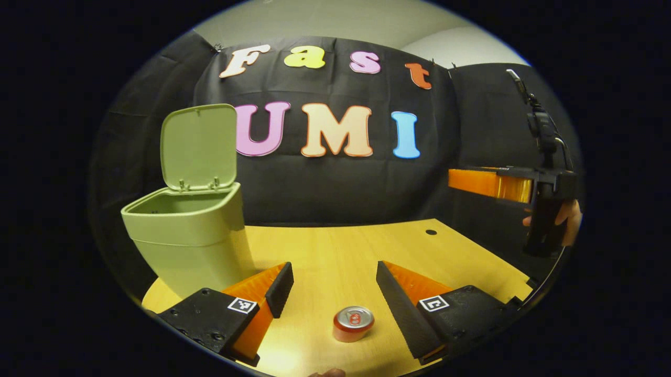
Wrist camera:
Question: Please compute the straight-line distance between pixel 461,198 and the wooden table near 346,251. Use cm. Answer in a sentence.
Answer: The direct distance between pixel 461,198 and the wooden table near 346,251 works out to 68.5 cm.

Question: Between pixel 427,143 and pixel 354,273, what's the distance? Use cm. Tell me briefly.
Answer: The 3D distance between pixel 427,143 and pixel 354,273 comes to 76.2 cm.

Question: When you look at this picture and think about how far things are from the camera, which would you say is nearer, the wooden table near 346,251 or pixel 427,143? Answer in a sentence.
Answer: Measured from the camera, the closer of the wooden table near 346,251 and pixel 427,143 is the wooden table near 346,251.

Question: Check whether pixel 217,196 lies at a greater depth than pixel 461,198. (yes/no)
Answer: no

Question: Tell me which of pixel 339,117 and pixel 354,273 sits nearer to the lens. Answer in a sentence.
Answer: Of pixel 339,117 and pixel 354,273, the lower depth value goes to pixel 354,273.

